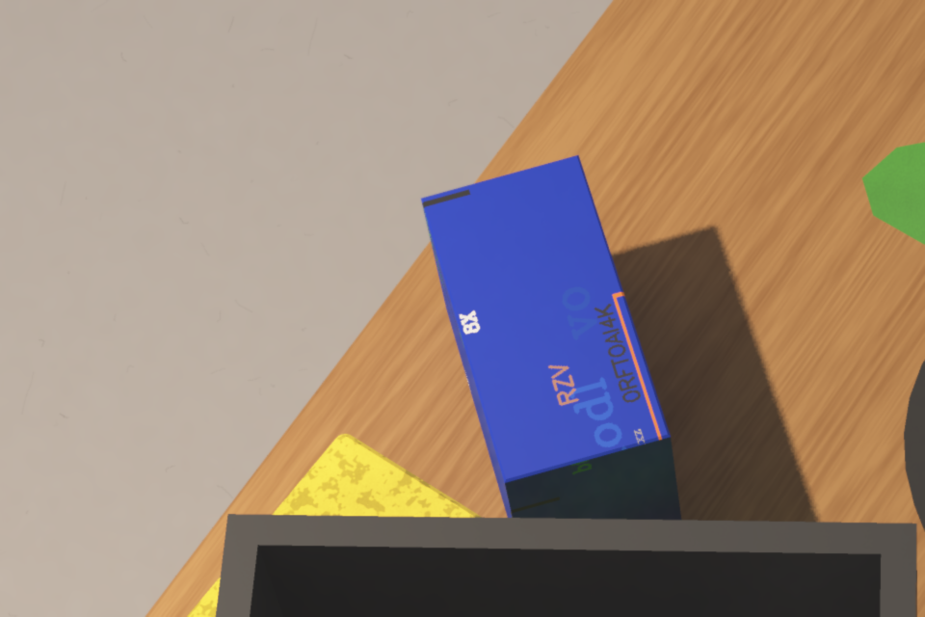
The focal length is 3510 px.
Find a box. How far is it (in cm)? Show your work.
Location: (551, 348)
Opposite edges: (468, 383), (636, 334)
Apparent size = √((636 − 468)² + (383 − 334)²) = 175 px
Real size ≈ 6.1 cm
Depth = focal length × real size ÷ apparent size = 3510 × 6.1 ÷ 175 = 122.3 cm
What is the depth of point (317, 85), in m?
2.455
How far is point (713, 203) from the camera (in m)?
1.323
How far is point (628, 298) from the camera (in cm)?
130.6
